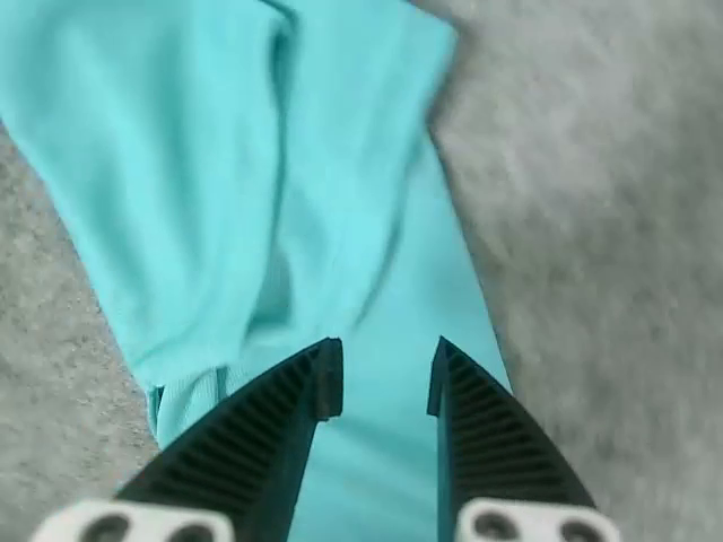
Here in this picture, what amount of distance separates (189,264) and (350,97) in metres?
0.081

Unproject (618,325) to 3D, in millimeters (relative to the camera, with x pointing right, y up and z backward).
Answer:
(94, -21, -196)

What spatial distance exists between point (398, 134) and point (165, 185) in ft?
0.258

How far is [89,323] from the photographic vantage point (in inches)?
7.46

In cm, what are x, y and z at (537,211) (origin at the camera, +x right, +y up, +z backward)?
(5.7, 2.1, -17.7)

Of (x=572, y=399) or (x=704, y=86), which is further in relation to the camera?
(x=572, y=399)

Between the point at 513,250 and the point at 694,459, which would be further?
the point at 694,459

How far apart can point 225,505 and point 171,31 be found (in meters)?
0.135

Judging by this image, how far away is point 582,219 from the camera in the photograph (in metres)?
0.179

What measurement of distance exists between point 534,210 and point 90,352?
0.566 ft

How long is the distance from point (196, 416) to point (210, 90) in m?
0.127

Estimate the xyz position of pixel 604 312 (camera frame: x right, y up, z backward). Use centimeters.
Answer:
(8.8, -1.5, -19.4)

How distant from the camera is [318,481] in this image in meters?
0.223

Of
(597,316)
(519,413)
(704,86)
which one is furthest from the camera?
(597,316)

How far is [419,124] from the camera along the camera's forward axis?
163mm

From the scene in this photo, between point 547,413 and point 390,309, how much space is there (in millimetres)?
82

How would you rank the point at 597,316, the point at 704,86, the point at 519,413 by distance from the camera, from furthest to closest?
the point at 597,316
the point at 704,86
the point at 519,413

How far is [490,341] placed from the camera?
196 mm

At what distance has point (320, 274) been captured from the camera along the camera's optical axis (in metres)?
0.185

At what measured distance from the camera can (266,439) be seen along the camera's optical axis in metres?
0.094

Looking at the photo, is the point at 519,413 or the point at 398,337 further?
the point at 398,337

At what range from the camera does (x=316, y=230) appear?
7.02 inches

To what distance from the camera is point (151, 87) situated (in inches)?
6.21
